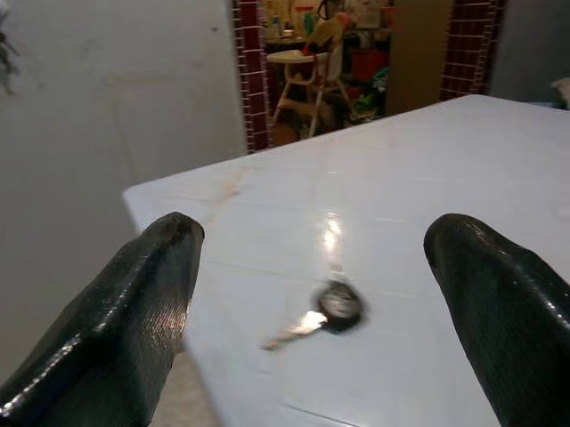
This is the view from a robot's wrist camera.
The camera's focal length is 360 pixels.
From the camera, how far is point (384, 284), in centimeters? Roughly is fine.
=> 31
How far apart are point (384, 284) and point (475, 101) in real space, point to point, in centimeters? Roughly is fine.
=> 78
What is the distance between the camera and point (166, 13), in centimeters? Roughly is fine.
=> 82
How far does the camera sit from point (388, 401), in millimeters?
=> 218
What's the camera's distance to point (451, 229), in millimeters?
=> 92
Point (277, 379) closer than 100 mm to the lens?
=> No.
